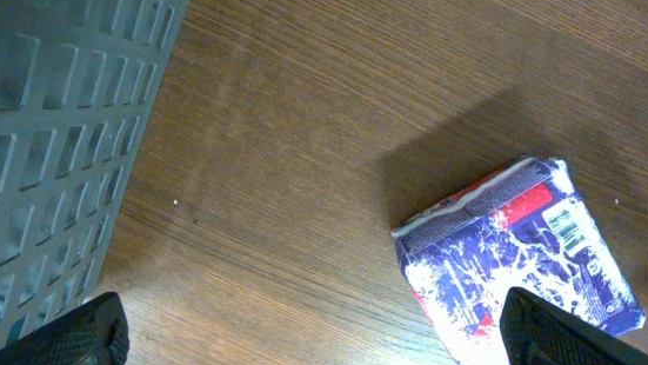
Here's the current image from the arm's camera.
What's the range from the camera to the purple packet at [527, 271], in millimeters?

Approximately 221 mm.

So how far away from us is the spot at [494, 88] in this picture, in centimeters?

Approximately 28.4 cm.

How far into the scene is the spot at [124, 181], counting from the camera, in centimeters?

Approximately 29.3 cm.

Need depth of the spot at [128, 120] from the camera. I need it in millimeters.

Approximately 248 mm.

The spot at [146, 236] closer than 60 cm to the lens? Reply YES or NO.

YES.

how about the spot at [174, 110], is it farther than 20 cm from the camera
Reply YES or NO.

YES.

